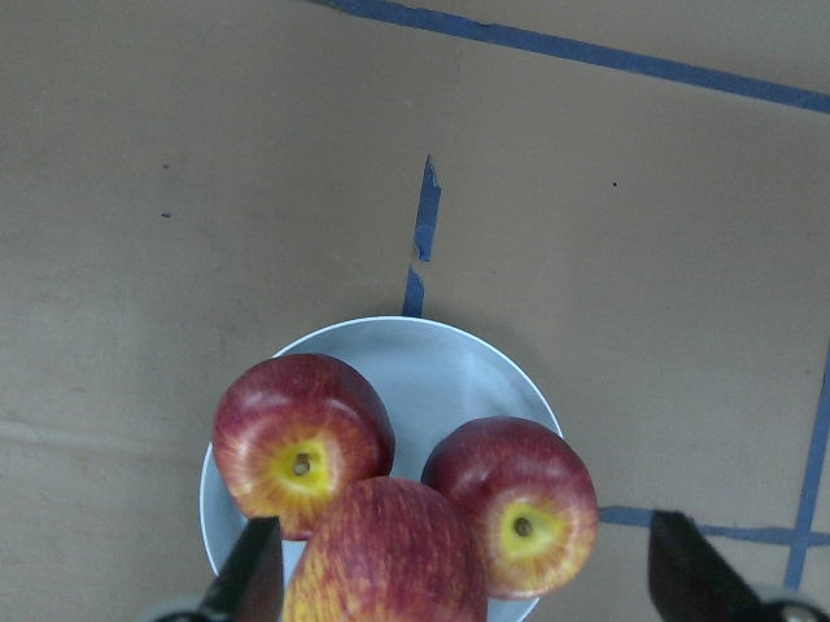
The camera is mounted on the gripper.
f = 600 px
Find the gripper-frame vertical offset from the pointing axis to the apple @ 474,582. No need to be exact. Answer in a sentence. In the tool frame, the up-or-down offset from the tool line to the apple @ 474,582 is 4 centimetres down.
how far do the fingers have to go forward to get to the apple @ 474,582
No need to be exact. Answer in a sentence. Measured along the approach axis, the fingertips are short of the apple @ 474,582 by 4 centimetres.
